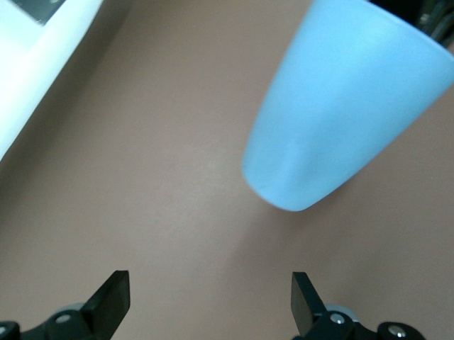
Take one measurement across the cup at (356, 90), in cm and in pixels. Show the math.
Real size ~ 16.5 cm
Edge pixels: (294, 210), (396, 16)
Apparent size = sqrt((396 - 294)**2 + (210 - 16)**2) = 219 px
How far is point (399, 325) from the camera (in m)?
0.098
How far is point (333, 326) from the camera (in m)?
0.100
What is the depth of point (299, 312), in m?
0.134
